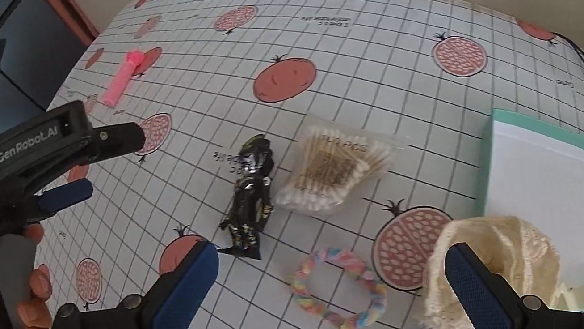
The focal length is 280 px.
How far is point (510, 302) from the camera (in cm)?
6.2
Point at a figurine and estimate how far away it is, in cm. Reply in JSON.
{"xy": [251, 207], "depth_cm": 20.5}
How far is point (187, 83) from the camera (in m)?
0.322
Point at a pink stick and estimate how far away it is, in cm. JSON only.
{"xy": [134, 57], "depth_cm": 35.7}
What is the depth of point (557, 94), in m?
0.231
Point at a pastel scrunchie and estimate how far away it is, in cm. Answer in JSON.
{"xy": [342, 258], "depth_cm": 18.7}
